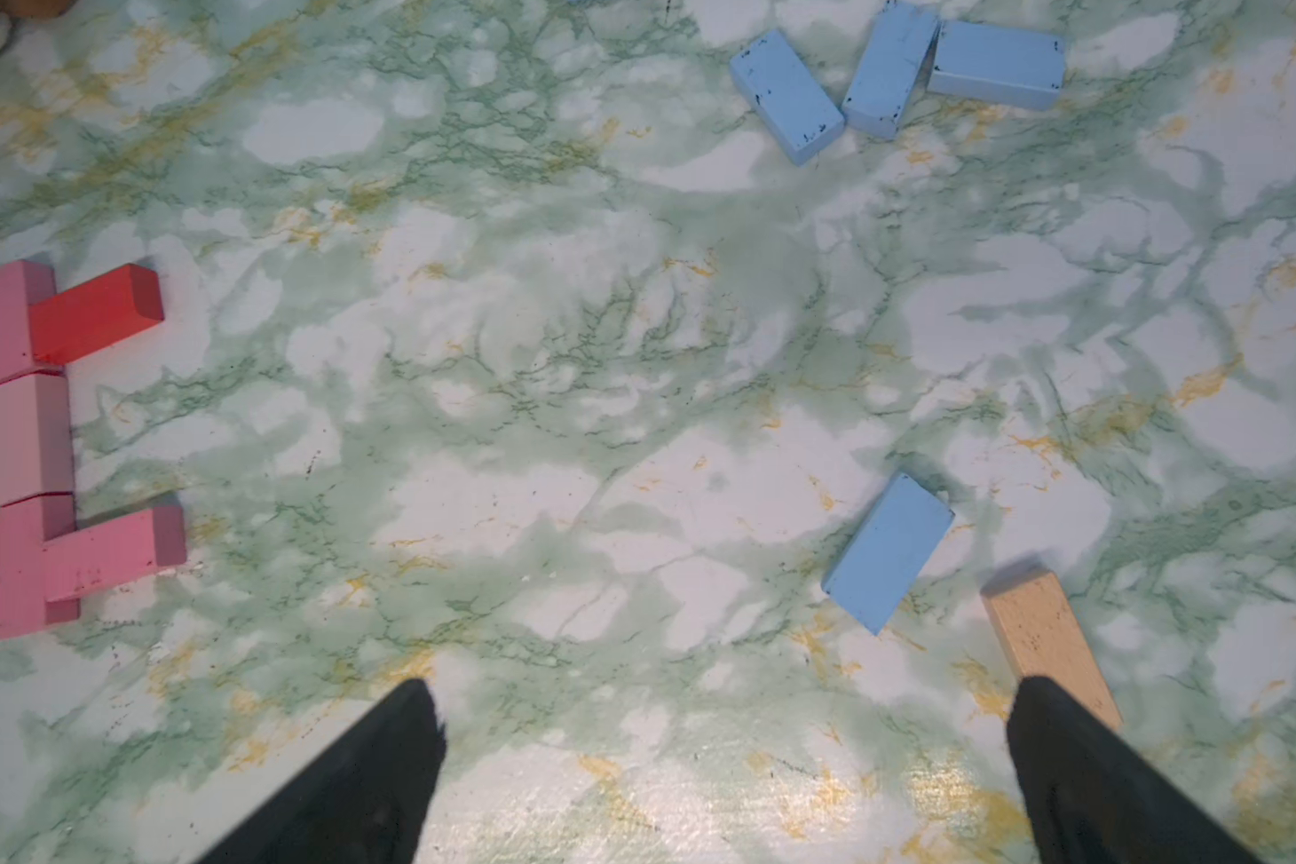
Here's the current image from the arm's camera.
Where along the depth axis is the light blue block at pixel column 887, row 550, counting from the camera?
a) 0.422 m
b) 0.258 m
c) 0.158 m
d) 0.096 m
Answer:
b
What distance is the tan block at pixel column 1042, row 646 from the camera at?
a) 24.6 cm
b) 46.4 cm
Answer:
a
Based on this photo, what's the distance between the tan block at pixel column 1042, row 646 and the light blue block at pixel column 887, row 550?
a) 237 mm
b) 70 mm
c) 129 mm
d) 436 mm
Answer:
b
